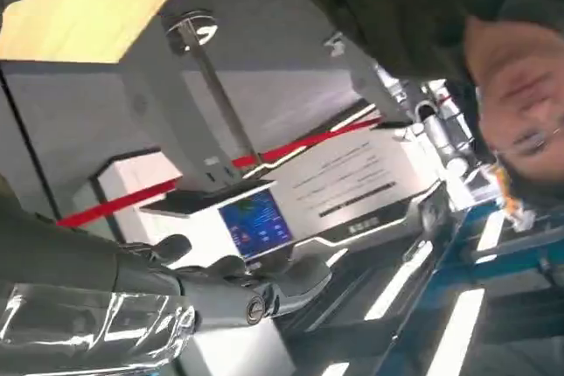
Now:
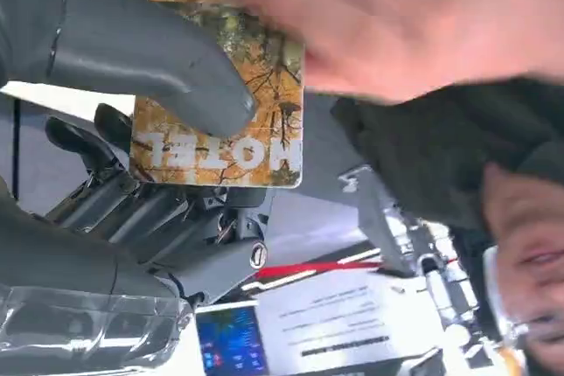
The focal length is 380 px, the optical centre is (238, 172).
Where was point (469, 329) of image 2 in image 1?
[466, 160]
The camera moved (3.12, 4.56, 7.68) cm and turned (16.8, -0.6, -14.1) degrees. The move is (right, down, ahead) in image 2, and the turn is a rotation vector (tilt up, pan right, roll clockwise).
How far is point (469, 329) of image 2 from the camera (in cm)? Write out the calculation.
In image 1: (466, 160)
Lens distortion: small
Without the rotation = (466, 160) rotated by (-16.8, 0.6, 14.1) degrees = (466, 334)
Shift in y = 334 − 329 = 5 px, too small to triangulate
Depth ≈ 144.1 cm
